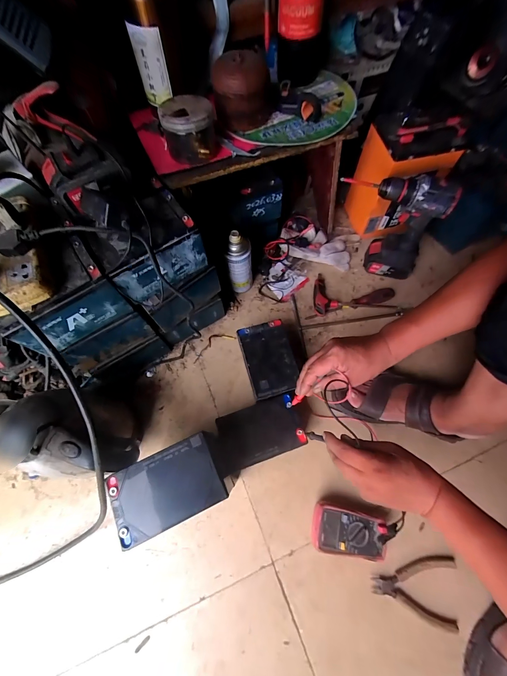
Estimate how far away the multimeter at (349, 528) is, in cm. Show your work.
Edge pixels: (312, 522), (387, 536)
True size parallel to the image plane ≈ 14.1 cm
Size in the image = √((387 - 312)² + (536 - 522)²) = 76 px
Focal length ≈ 270 px
Distance = focal length × true size / size in the image = 270 × 14.1 / 76 = 50.1 cm
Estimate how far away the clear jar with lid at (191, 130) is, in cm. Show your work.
Edge pixels: (188, 94), (188, 164)
True size parallel to the image plane ≈ 11.6 cm
Size in the image = 164 - 94 = 70 px
Distance = focal length × true size / size in the image = 270 × 11.6 / 70 = 44.7 cm
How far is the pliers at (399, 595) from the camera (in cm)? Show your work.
Edge pixels: (372, 577), (458, 632)
True size parallel to the image plane ≈ 18.3 cm
Size in the image = √((458 - 372)² + (632 - 577)²) = 102 px
Distance = focal length × true size / size in the image = 270 × 18.3 / 102 = 48.4 cm
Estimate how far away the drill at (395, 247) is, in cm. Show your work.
Edge pixels: (344, 181), (455, 182)
True size parallel to the image plane ≈ 25.5 cm
Size in the image = √((455 - 344)² + (182 - 181)²) = 111 px
Distance = focal length × true size / size in the image = 270 × 25.5 / 111 = 62.0 cm
